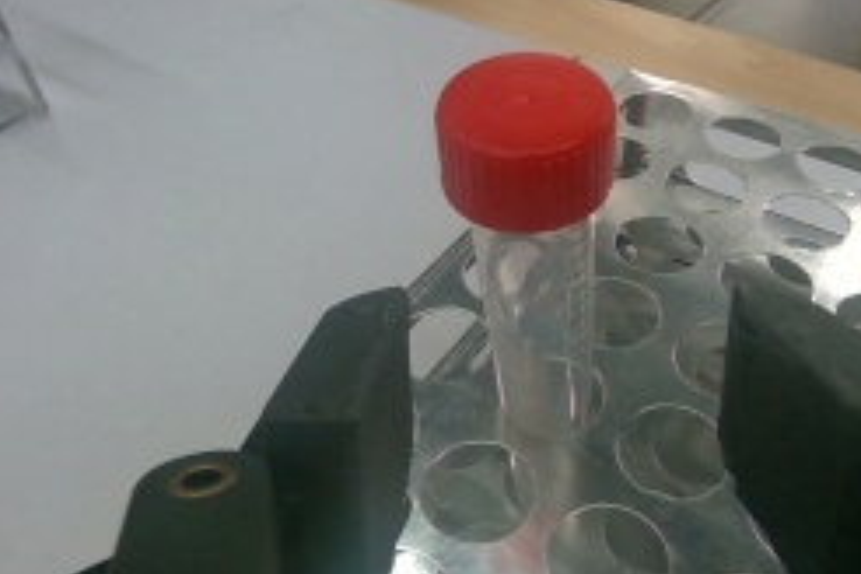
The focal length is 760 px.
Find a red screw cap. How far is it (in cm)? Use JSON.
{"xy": [526, 120], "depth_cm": 8.4}
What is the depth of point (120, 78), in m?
0.344
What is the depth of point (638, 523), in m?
0.119
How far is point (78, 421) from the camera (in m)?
0.222
